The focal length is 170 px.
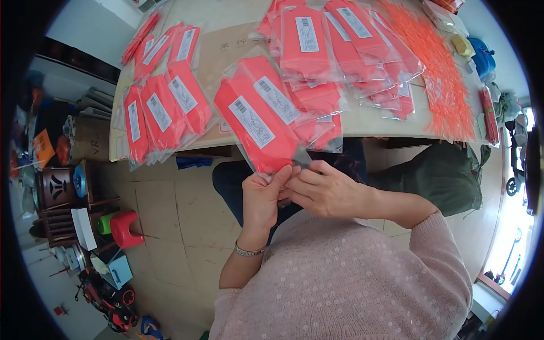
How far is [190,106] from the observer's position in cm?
27.7

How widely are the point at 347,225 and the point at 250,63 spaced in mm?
335

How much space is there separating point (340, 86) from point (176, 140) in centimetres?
29.9

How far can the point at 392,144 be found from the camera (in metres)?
1.06

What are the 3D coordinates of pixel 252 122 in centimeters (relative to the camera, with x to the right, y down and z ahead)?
(-3.6, -7.6, 27.0)

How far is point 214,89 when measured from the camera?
0.919ft

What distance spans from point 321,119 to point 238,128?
13.5 cm

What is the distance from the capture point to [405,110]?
0.25 metres

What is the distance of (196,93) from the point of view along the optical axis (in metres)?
0.28

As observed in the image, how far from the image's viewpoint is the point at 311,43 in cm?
23.3

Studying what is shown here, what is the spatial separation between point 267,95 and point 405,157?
1287 mm

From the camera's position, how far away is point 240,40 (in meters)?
0.28

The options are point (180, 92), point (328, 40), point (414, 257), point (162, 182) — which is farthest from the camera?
point (162, 182)

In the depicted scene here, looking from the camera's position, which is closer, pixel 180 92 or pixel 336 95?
pixel 336 95

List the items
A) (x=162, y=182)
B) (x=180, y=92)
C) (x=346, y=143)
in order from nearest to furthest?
1. (x=180, y=92)
2. (x=346, y=143)
3. (x=162, y=182)

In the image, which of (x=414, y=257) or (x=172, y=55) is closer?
(x=414, y=257)

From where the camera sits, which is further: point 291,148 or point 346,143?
point 346,143

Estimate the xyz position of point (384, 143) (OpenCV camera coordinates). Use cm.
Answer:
(81.8, -20.1, 109.6)

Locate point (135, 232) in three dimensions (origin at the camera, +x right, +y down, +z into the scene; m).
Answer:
(-1.338, 0.596, 1.185)

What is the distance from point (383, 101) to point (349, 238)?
24.6cm

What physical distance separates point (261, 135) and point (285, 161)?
0.06 m

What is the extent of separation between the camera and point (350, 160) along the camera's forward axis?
1.688 feet

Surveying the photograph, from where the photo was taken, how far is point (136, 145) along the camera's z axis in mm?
287
